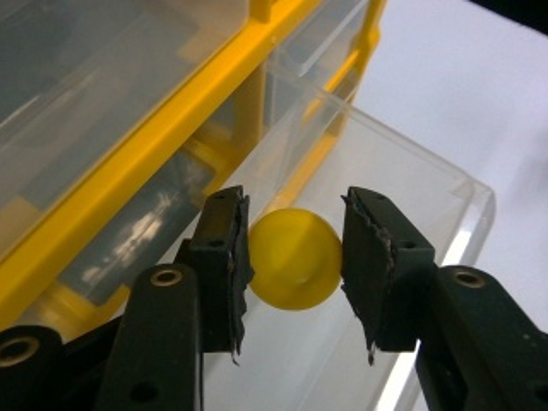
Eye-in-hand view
Input: Set the gripper width for the small round yellow ball at pixel (295, 259): how wide is it (centimeters)? Number only.
Output: 2.2
Input: In this picture, how far from the camera is the small round yellow ball at pixel (295, 259) (centimeters)? Number only.
Output: 8.6
